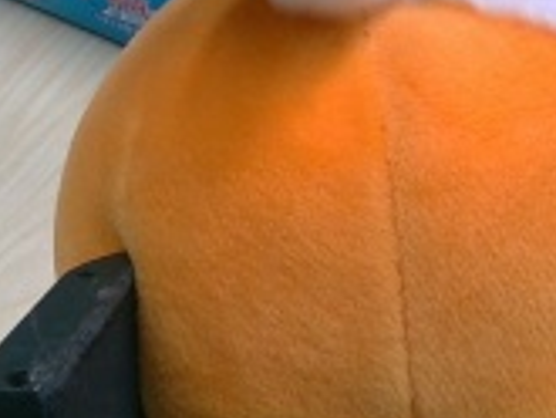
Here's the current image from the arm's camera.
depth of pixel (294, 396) 0.077 meters
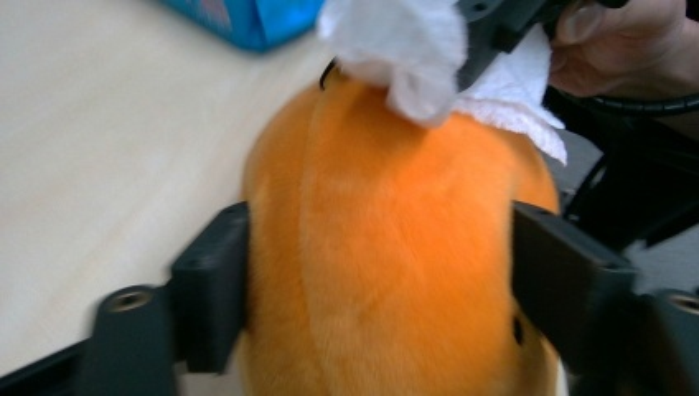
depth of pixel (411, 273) 0.072 meters
